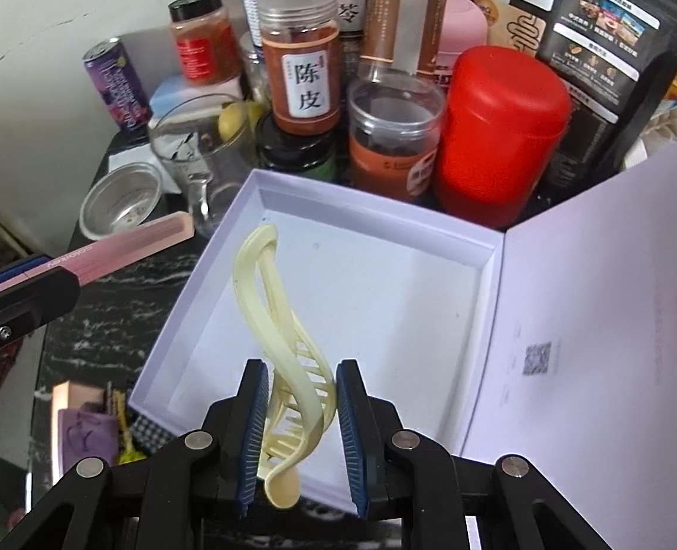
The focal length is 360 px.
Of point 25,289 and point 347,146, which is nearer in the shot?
point 25,289

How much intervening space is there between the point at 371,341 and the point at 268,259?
197 millimetres

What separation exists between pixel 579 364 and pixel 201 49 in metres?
0.425

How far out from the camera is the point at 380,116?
26.3 centimetres

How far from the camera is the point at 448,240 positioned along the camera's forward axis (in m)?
0.296

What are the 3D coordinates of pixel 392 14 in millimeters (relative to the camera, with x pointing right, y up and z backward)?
(42, 178, -202)

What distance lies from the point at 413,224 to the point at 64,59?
0.501m

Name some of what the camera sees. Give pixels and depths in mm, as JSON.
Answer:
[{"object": "box", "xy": [357, 285], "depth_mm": 311}]

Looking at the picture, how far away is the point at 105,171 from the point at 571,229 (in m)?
0.520

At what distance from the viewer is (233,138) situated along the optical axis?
0.854 ft

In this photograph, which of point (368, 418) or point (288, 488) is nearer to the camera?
point (368, 418)

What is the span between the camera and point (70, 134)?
0.445 meters

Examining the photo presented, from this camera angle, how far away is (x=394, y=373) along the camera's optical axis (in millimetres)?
276

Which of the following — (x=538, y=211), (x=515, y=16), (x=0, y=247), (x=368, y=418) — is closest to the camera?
(x=368, y=418)

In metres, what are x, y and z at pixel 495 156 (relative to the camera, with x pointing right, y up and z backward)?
(0.125, 0.091, -0.256)

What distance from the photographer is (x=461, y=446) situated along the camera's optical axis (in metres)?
0.198

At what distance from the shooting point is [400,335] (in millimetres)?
290

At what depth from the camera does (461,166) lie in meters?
0.287
